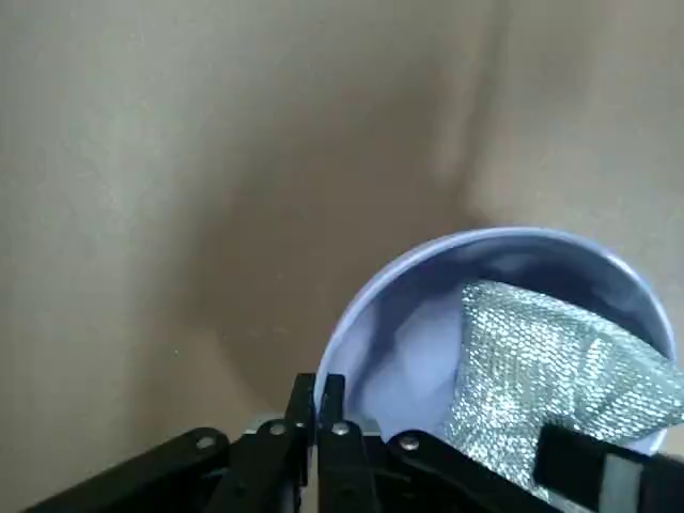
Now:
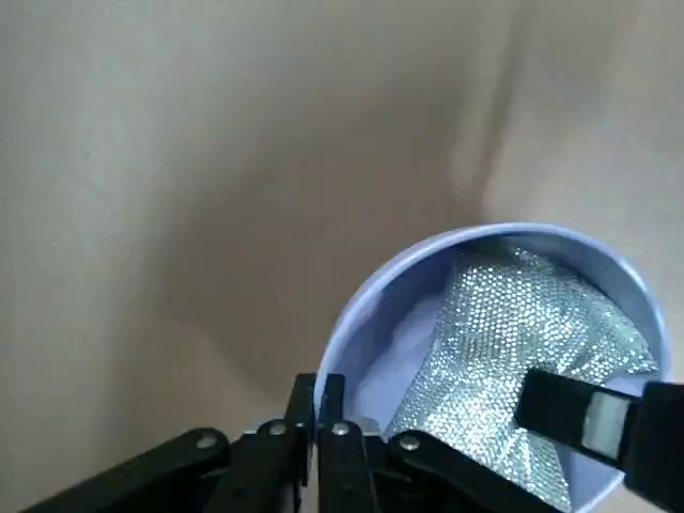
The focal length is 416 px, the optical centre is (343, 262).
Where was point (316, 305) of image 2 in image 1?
[317, 280]
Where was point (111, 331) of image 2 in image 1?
[111, 311]
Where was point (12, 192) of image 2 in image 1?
[8, 172]
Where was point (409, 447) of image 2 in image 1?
on the gripper
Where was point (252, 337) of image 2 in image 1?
[253, 314]
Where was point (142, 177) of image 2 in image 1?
[136, 153]
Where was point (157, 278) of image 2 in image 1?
[155, 255]
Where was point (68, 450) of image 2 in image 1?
[74, 432]
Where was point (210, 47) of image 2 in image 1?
[198, 15]
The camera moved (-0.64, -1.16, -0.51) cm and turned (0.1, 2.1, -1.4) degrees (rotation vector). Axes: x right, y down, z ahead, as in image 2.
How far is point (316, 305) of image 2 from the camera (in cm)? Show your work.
In image 1: (317, 280)
Lens distortion: small
Without the rotation = (317, 280) rotated by (-0.1, -2.1, 1.4) degrees = (301, 280)
Disparity in y = 280 − 305 = -25 px
Pixels from centre = 280 − 262 = 18 px
Depth = (focal length × move down − pixels from centre × move ahead) / disparity = (416 × (-1.16) − 18 × (-0.51)) / (-25) = (-482.56 − (-9.18)) / (-25) = -473.38 / (-25) = 18.9 cm
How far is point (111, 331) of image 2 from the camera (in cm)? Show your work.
In image 1: (111, 311)
Lens distortion: small
Without the rotation = (111, 311) rotated by (-0.1, -2.1, 1.4) degrees = (89, 307)
Disparity in y = 307 − 331 = -24 px
Pixels from centre = 307 − 262 = 45 px
Depth = (focal length × move down − pixels from centre × move ahead) / disparity = (416 × (-1.16) − 45 × (-0.51)) / (-24) = (-482.56 − (-22.95)) / (-24) = -459.61 / (-24) = 19.2 cm
